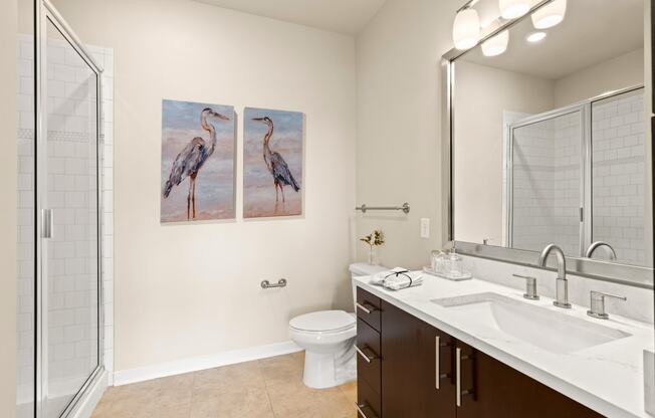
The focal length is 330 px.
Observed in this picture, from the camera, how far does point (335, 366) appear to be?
82.7 inches

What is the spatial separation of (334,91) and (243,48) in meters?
0.77

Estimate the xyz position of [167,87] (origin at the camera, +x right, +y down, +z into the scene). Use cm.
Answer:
(-109, -83, 222)

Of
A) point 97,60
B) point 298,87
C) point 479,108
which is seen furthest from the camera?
point 298,87

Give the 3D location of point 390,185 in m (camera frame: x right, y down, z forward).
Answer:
(0.44, -0.16, 2.27)

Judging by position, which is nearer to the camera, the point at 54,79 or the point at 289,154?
the point at 54,79

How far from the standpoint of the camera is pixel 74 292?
182 centimetres

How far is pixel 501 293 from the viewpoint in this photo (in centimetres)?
127

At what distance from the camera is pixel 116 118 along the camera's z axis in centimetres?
212

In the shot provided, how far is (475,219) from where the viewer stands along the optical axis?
1.59 metres

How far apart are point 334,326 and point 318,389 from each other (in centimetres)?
41

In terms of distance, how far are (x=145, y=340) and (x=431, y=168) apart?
7.06 feet

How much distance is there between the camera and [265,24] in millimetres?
2492

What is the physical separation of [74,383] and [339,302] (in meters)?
1.76

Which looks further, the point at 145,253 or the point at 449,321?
the point at 145,253

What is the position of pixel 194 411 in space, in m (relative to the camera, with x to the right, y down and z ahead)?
(-0.75, 1.14, 1.84)

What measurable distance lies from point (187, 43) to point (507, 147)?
215 centimetres

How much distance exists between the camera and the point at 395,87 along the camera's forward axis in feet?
7.20

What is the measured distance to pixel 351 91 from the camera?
2764 mm

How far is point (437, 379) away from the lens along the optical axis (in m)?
1.05

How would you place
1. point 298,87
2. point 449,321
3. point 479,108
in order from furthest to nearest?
point 298,87 > point 479,108 > point 449,321

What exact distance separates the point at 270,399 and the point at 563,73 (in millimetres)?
2172
